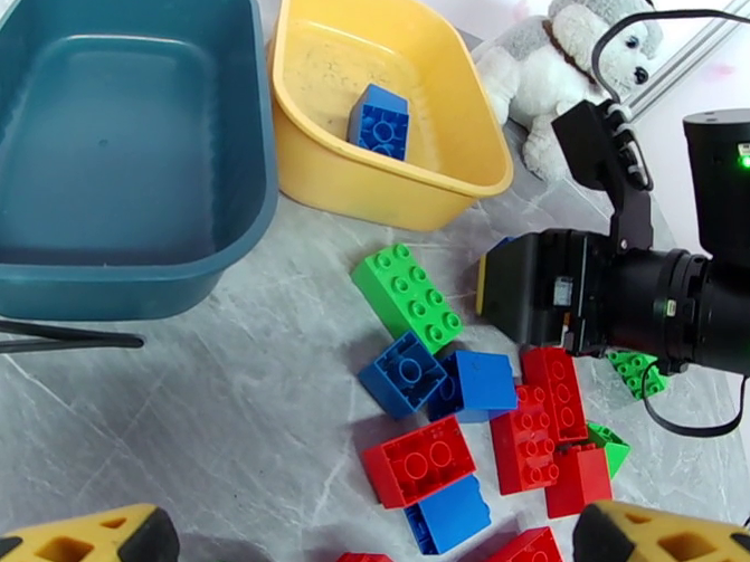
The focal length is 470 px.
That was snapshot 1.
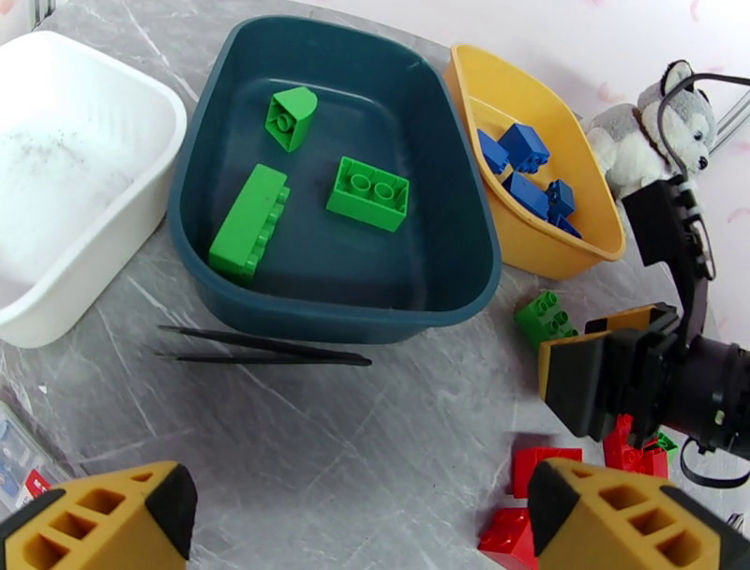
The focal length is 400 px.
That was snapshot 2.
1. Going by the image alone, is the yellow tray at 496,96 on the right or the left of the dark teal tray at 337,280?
right
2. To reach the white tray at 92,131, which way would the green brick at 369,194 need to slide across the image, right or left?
left
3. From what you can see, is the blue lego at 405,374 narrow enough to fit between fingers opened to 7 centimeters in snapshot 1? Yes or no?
yes
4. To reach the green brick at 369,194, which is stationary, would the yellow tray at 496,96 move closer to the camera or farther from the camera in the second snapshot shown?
closer
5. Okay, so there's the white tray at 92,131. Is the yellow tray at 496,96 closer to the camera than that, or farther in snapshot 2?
farther
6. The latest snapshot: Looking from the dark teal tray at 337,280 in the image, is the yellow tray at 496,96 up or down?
up
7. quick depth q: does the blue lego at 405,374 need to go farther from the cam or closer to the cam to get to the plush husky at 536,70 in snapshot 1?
farther
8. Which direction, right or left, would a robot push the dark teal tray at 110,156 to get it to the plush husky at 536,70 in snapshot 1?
right
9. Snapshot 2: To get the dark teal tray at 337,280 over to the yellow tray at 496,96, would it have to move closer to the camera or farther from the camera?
farther
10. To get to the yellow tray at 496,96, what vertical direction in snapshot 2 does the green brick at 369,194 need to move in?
up
